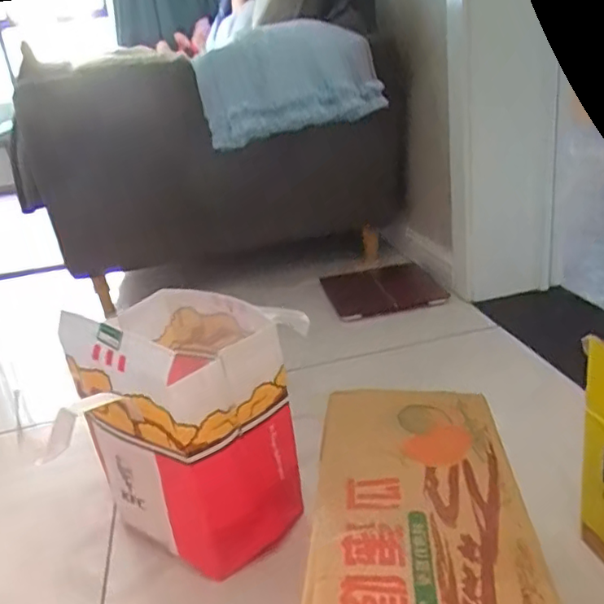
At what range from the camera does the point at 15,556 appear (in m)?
1.400

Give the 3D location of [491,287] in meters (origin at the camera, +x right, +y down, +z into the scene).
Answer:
(0.451, -0.034, 1.380)

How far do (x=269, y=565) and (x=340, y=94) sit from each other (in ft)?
3.318

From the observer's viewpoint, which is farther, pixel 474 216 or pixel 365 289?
pixel 365 289

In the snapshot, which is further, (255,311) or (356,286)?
(356,286)

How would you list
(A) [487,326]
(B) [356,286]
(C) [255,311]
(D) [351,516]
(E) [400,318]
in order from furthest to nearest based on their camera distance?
(B) [356,286] → (E) [400,318] → (A) [487,326] → (C) [255,311] → (D) [351,516]

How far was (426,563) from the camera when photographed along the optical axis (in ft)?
1.496

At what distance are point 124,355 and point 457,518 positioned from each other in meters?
0.400

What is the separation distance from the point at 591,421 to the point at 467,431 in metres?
0.140

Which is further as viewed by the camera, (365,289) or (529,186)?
(365,289)

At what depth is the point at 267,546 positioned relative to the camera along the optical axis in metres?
0.752

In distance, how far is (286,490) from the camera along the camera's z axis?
29.46 inches

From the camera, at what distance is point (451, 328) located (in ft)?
4.044

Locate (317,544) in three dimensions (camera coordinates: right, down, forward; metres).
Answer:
(0.013, 0.203, 0.486)

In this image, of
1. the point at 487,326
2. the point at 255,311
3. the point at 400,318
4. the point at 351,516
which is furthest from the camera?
the point at 400,318

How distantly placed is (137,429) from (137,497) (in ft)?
0.383

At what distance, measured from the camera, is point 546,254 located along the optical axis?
4.433 feet

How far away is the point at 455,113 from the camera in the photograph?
1.233 meters

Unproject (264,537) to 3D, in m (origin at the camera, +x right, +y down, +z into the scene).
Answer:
(-0.048, 0.303, 0.745)

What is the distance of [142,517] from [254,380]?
0.828 ft

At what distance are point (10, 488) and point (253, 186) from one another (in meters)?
0.883

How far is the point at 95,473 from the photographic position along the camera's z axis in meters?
1.304

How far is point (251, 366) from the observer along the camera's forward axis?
0.683 metres
